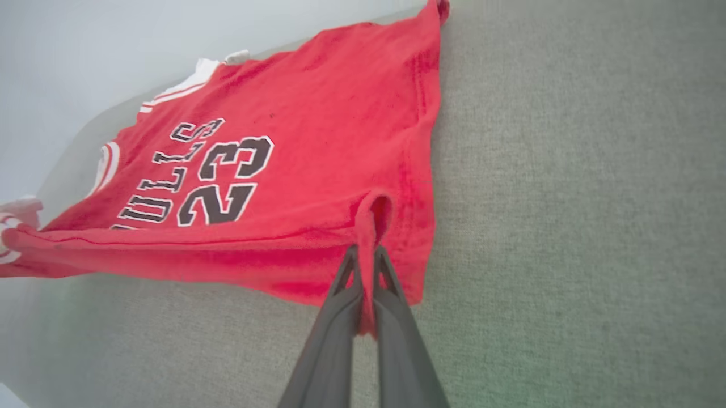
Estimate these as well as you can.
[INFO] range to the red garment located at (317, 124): 227 mm
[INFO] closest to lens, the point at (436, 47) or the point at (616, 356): the point at (616, 356)
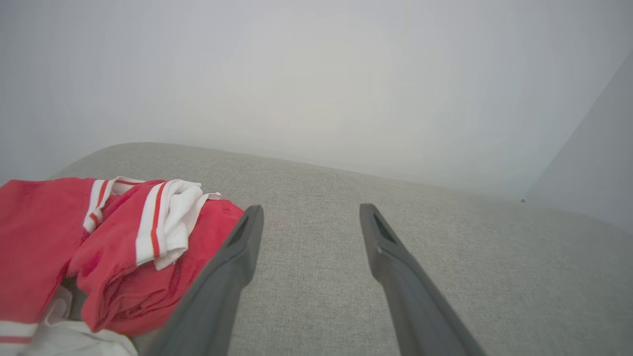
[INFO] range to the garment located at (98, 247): 162 mm
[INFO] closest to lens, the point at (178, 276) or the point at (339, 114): the point at (178, 276)
